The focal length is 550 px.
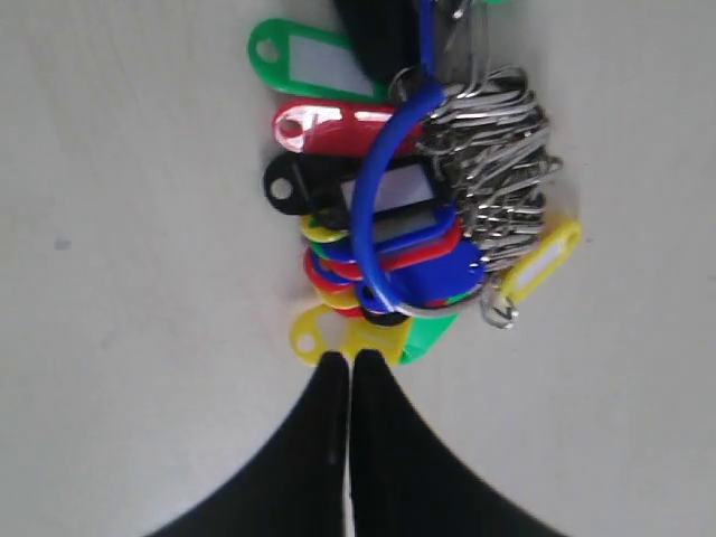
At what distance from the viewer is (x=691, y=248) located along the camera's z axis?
0.841 ft

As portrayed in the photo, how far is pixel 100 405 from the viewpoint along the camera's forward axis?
0.197 m

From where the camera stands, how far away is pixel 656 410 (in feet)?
0.974

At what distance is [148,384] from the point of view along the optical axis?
7.84 inches

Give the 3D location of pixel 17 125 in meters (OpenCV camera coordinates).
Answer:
(-0.093, -0.033, 0.153)

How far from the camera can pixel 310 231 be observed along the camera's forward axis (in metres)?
0.178

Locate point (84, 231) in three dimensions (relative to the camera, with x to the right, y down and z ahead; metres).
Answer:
(-0.084, -0.005, 0.171)

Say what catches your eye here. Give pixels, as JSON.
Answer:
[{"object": "wire ring", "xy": [365, 206]}]

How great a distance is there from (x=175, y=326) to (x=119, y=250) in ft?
0.110

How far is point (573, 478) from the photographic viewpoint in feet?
0.982

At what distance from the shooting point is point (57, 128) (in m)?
0.157

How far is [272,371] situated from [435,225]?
88 millimetres

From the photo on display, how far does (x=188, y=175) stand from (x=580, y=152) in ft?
0.479

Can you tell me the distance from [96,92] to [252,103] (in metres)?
0.043

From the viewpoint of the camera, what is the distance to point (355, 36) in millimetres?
164

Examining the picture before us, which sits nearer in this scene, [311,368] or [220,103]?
[220,103]

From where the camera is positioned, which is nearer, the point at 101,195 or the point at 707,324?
the point at 101,195

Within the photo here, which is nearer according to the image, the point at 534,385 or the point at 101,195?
the point at 101,195
